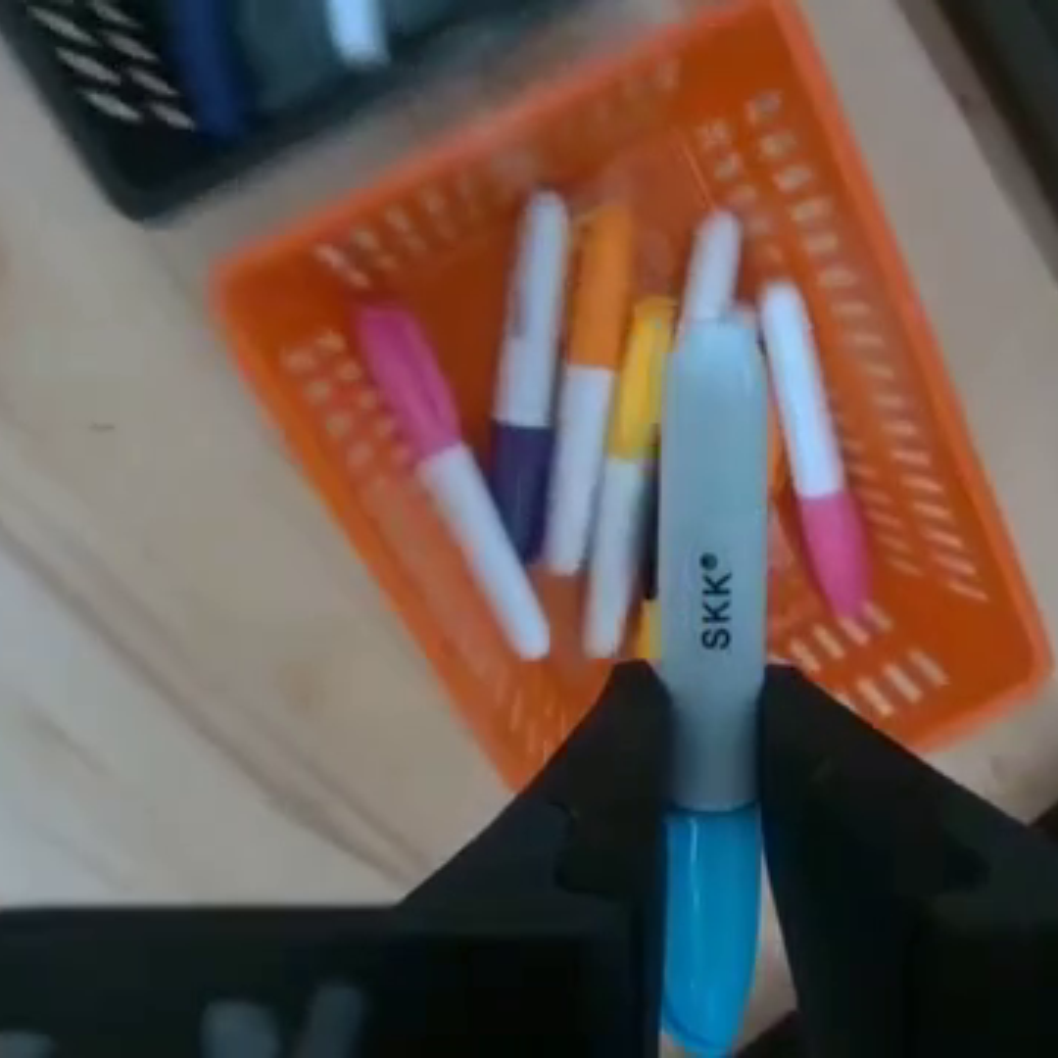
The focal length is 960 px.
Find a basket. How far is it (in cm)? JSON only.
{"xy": [695, 127], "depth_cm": 20.8}
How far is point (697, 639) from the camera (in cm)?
10.0
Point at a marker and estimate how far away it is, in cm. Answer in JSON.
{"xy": [395, 348], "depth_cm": 20.9}
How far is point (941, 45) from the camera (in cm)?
22.1
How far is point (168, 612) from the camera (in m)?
0.224
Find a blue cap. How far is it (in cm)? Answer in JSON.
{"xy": [715, 839], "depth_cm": 10.1}
